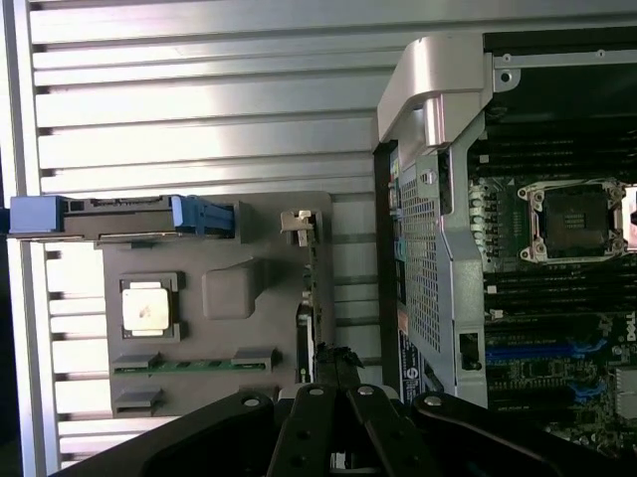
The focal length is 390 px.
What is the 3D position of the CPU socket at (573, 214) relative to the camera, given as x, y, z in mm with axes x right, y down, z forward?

[232, -26, 352]

